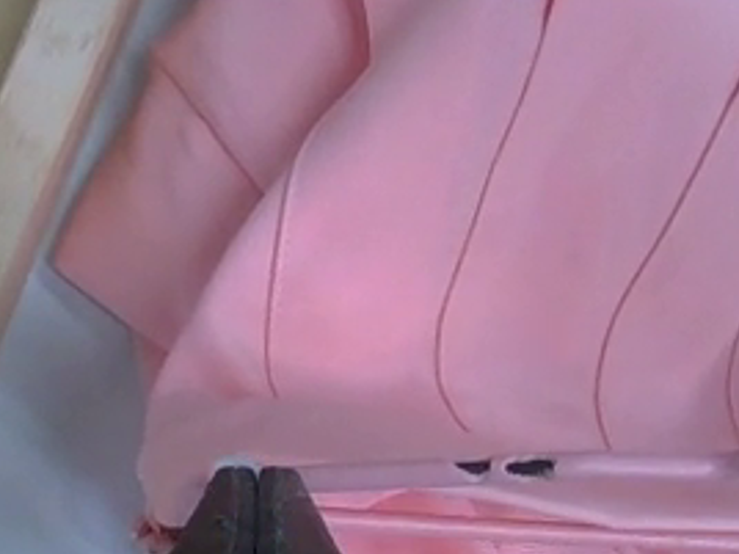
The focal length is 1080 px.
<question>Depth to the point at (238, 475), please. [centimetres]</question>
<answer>14.2 cm or so.</answer>
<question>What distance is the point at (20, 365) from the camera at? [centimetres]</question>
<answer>The camera is 26.7 cm from the point at (20, 365).</answer>
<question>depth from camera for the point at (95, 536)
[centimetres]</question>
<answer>Approximately 26.5 cm.</answer>
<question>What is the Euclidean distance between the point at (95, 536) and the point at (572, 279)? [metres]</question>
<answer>0.133 m or so.</answer>
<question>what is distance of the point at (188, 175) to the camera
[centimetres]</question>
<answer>I'd estimate 24.9 cm.</answer>
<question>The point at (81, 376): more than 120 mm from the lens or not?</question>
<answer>yes</answer>
